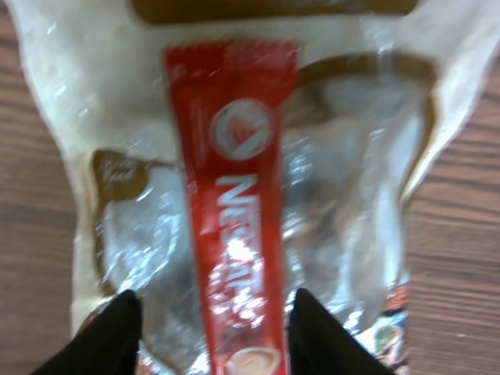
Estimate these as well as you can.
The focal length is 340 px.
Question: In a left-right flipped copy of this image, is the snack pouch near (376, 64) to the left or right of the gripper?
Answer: left

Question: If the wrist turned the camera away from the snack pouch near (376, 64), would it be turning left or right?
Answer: left

